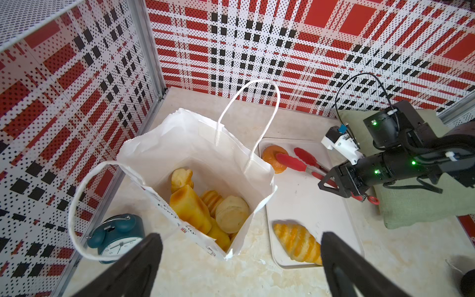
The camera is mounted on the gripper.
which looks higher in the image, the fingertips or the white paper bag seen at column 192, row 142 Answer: The white paper bag seen at column 192, row 142.
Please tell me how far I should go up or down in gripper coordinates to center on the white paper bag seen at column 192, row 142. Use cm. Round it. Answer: Down by 6 cm.
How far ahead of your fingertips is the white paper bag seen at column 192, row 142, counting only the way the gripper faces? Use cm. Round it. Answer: Approximately 26 cm.
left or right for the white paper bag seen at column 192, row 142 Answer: Left.
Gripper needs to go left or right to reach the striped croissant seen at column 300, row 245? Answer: Right.
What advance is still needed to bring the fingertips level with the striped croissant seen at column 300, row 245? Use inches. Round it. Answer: Approximately 8 in.
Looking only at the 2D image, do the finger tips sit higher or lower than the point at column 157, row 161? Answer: Lower.
